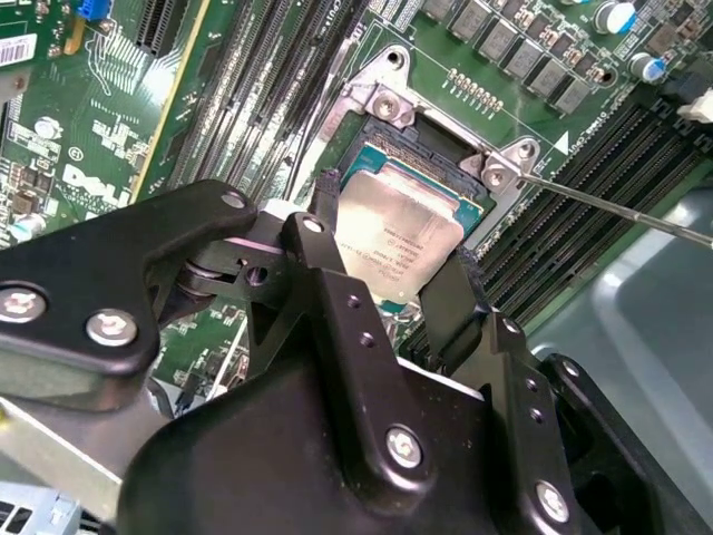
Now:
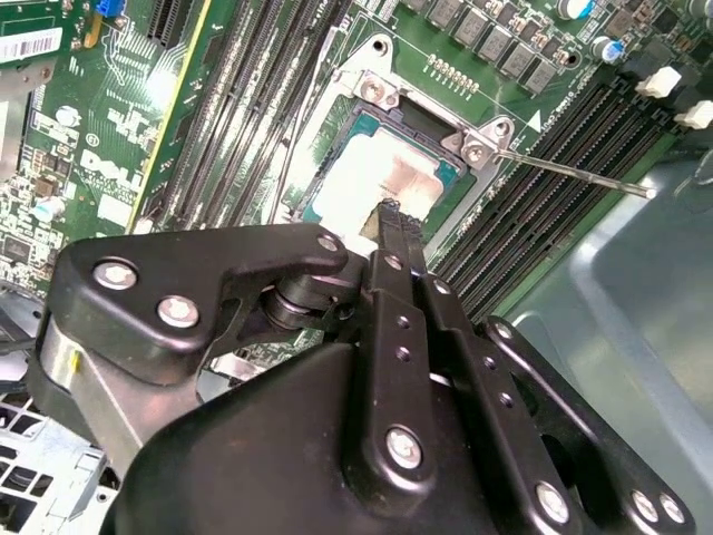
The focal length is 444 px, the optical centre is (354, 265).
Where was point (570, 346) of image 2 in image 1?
hidden
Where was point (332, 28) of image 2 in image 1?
[343, 38]
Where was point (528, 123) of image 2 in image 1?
[555, 144]
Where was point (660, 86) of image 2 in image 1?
[706, 110]
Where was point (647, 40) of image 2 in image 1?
[692, 58]
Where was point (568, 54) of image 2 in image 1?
[603, 71]
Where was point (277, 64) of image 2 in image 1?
[281, 75]
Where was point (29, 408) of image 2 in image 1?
hidden
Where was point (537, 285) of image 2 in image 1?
[556, 315]
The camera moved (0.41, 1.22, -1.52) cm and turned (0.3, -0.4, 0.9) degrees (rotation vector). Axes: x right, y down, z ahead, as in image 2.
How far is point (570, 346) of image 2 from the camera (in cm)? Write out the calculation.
Match in image 1: hidden, so can't triangulate
Estimated depth ≈ 17.8 cm
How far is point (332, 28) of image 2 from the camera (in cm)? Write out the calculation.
Match in image 1: (343, 38)
Lens distortion: small
Corrected for the turn = (343, 38) rotated by (-0.3, 0.4, -0.9) degrees = (343, 41)
Parallax in y = 41 - 28 = 13 px
Pixels from centre = 41 - 265 = -224 px
Depth = (focal length × move down - pixels from centre × move ahead) / parallax = (444 × 1.22 - (-224) × (-1.52)) / 13 = (541.68 - 340.48) / 13 = 201.2 / 13 = 15.5 cm
